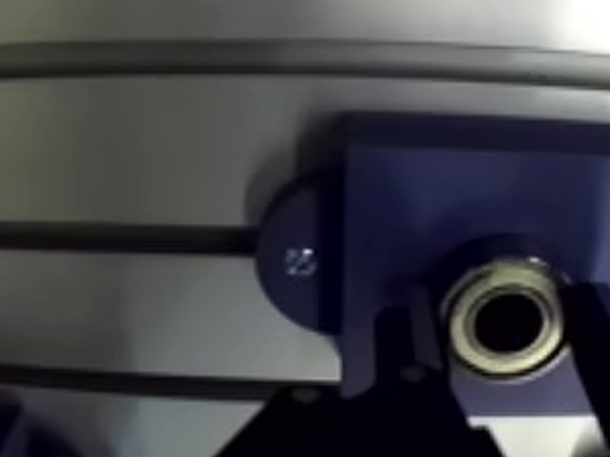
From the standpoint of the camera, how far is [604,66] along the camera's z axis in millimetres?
183

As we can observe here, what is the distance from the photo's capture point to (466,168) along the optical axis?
169 mm

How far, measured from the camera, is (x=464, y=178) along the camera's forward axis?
17.0 centimetres

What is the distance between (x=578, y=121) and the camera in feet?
0.60

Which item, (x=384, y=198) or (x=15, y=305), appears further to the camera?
(x=15, y=305)

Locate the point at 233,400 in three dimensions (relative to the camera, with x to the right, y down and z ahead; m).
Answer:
(-0.022, 0.052, 0.234)

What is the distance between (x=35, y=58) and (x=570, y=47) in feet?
0.44

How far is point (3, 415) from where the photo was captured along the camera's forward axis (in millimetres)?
237

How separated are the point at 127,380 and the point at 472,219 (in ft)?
0.40

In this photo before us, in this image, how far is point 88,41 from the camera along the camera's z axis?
0.19 m

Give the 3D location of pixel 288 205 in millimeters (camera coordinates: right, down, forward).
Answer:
(-4, -6, 193)

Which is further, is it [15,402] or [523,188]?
[15,402]

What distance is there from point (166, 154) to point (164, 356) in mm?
64

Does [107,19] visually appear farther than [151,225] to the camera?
No

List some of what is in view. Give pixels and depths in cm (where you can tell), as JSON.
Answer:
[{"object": "small shiny steel ring bearing", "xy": [511, 307]}, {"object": "blue plastic block housing", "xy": [409, 205], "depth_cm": 17.3}]

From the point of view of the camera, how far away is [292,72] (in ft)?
0.62

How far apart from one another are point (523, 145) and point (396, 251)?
3.8 cm

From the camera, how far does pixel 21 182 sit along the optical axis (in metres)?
0.20
